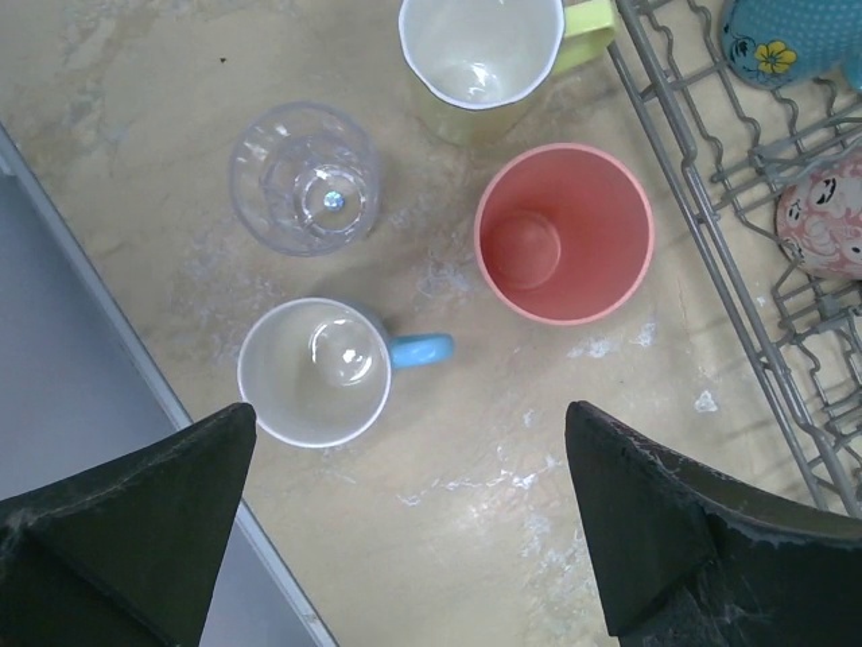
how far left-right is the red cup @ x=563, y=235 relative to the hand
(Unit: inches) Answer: 4 in to the right or so.
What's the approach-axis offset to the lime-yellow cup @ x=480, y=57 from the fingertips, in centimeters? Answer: 30 cm more.
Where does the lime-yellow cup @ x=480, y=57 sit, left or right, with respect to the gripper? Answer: Right, I think.
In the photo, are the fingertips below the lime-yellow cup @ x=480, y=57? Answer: Yes.
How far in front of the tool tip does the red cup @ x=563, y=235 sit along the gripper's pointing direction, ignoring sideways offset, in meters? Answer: 0.21 m from the fingertips.
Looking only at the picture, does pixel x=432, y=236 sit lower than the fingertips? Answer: No.
